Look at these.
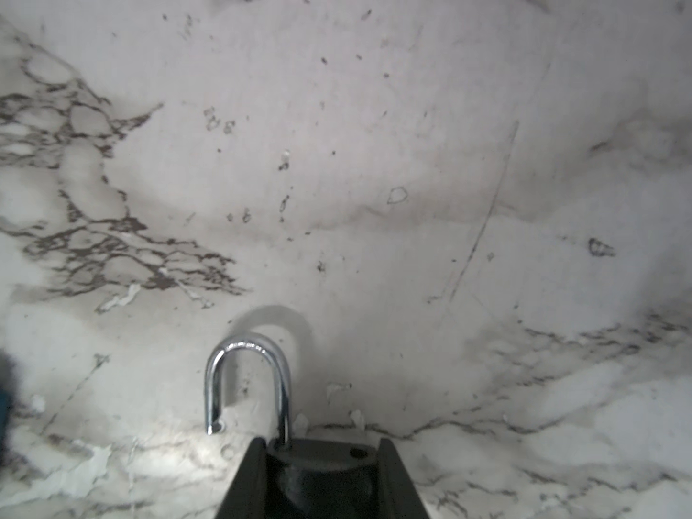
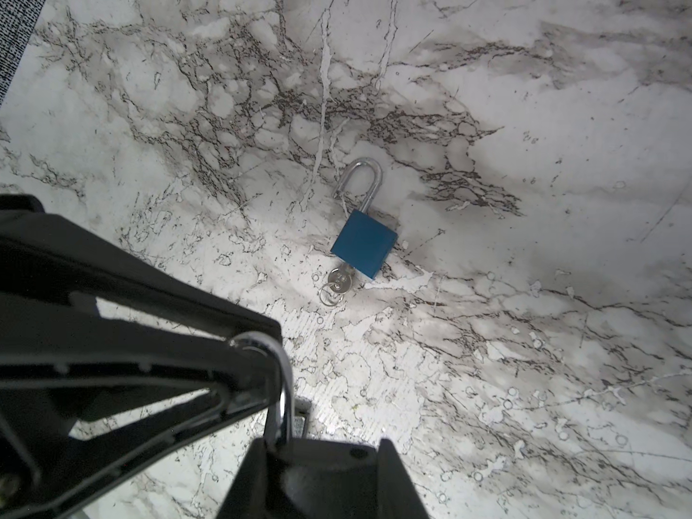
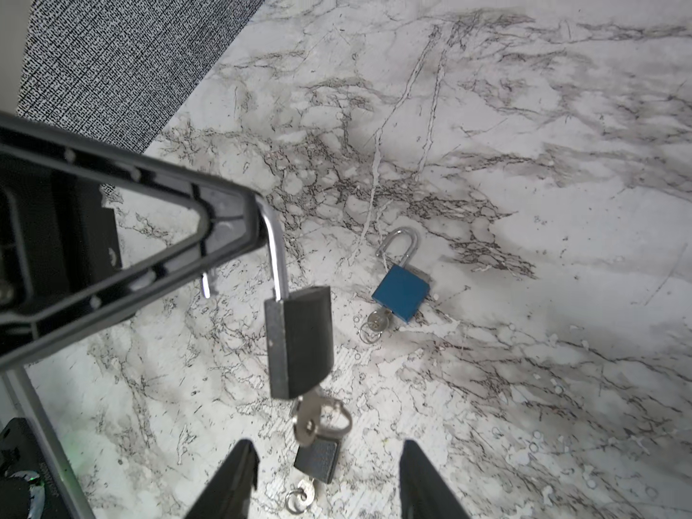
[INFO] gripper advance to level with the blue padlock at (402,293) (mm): 172
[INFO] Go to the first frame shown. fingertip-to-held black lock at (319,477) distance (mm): 12
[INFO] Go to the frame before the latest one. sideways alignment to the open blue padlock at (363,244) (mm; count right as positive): 27
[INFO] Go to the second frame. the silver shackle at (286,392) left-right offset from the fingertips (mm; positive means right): -12
